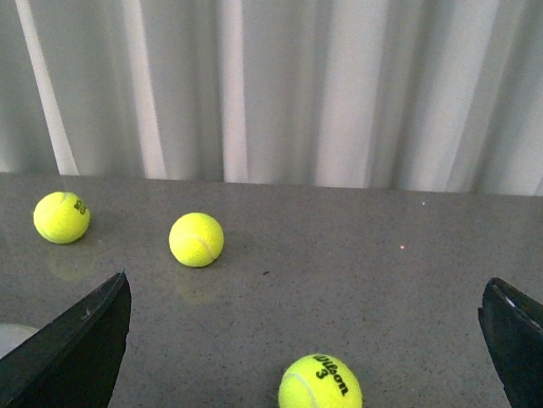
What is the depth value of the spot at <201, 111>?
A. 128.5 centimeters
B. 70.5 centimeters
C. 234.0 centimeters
B
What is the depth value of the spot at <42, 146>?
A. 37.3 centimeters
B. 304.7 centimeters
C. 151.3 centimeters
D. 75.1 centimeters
D
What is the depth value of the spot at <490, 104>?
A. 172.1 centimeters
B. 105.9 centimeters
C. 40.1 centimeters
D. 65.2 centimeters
D
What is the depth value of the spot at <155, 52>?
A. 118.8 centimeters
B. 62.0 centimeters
B
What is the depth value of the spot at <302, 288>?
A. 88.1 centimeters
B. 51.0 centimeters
B
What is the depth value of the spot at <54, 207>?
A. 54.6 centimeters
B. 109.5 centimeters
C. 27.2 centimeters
A
